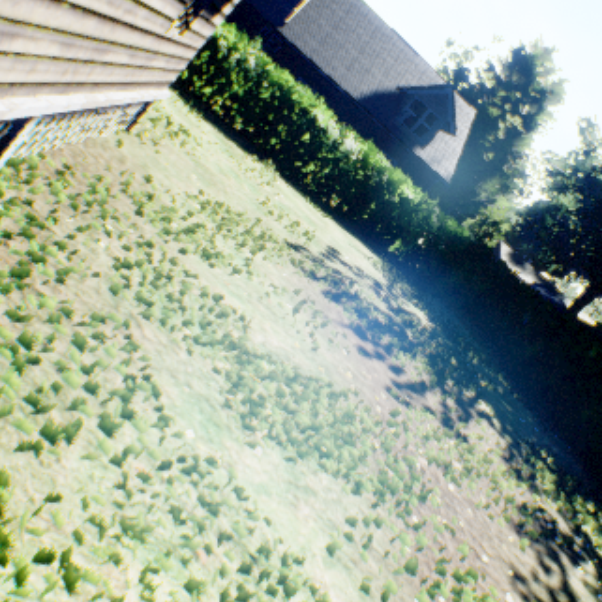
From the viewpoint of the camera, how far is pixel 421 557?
5.18 metres

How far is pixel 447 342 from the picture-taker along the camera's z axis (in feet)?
45.9

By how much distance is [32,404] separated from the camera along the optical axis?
3.79 meters

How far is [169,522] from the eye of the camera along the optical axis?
377cm

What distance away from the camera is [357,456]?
5852 millimetres

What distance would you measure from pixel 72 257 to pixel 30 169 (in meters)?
1.63

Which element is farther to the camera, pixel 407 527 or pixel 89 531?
pixel 407 527

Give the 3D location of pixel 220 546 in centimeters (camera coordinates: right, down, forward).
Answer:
(-43, 143, 389)

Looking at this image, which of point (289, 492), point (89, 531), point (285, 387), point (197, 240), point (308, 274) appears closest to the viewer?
point (89, 531)

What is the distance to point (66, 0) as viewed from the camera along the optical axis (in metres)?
4.19

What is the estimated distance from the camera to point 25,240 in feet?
17.0

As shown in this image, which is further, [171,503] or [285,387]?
[285,387]

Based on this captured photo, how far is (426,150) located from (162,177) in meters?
21.2

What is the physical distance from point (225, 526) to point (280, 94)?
15.6m

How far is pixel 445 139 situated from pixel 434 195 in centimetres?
3584

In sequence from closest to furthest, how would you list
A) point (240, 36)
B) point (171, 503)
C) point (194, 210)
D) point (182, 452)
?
1. point (171, 503)
2. point (182, 452)
3. point (194, 210)
4. point (240, 36)

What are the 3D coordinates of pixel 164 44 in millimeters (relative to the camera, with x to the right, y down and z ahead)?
(-1652, -3219, 7588)

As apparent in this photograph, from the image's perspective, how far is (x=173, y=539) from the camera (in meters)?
3.68

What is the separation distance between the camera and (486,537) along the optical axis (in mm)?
6421

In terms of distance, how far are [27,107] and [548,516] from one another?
7.84 meters

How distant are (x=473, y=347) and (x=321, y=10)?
19833 mm

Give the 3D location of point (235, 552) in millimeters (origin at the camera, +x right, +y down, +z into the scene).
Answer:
(-349, 1489, 3927)

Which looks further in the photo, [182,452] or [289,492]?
[289,492]
